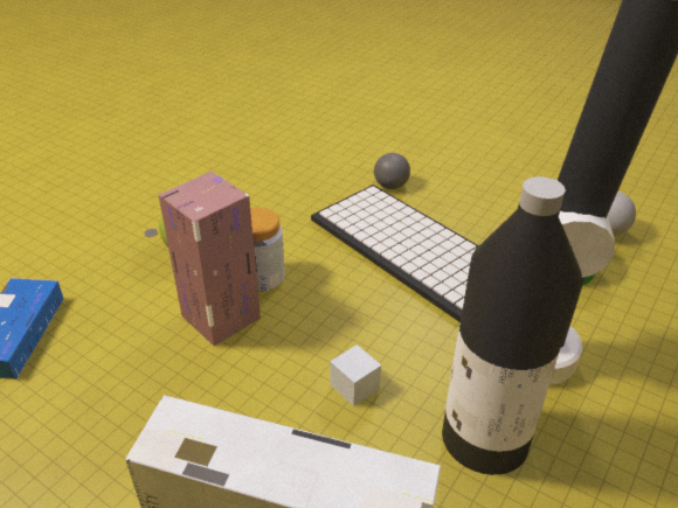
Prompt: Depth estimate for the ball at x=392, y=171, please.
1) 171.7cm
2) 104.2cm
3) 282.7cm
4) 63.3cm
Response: 2

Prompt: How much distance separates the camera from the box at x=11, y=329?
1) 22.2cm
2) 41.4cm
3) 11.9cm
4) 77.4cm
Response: 4

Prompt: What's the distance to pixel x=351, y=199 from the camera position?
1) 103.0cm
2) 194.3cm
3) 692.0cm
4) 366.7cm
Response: 1

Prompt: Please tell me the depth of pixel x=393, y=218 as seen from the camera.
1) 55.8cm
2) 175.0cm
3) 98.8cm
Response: 3

